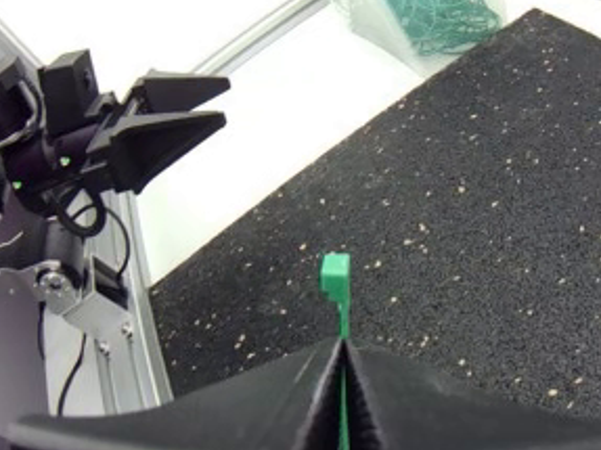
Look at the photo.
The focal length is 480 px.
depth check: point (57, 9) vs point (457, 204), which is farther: Point (57, 9) lies farther out.
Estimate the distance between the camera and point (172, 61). It's about 78.1 cm away.
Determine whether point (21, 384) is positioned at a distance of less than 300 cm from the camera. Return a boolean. True
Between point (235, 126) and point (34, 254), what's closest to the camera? That would be point (34, 254).
